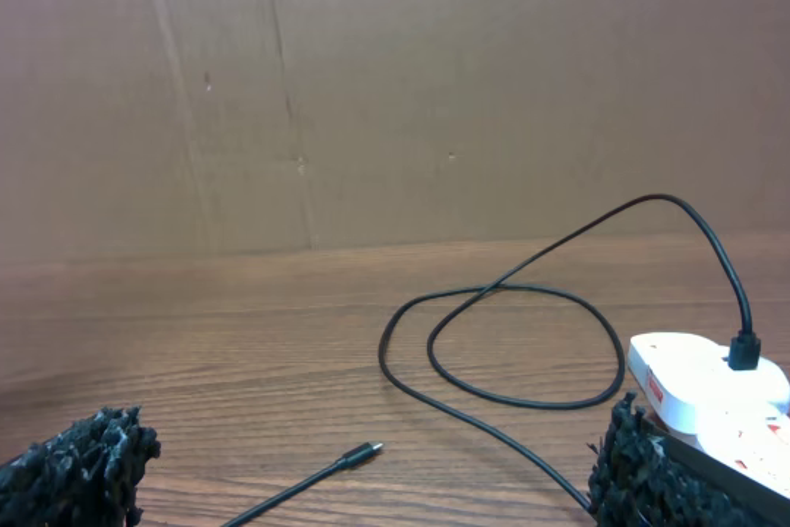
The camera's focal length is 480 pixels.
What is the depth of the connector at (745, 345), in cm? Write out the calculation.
True span ≈ 2.3 cm
Endpoints: (742, 369), (747, 332)
Span in the image = √((747 − 742)² + (369 − 332)²) = 37 px
Distance = focal length × true span ÷ span in the image = 480 × 2.3 ÷ 37 = 29.8 cm
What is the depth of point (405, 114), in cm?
57.8
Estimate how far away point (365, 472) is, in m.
0.314
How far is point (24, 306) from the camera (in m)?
0.591
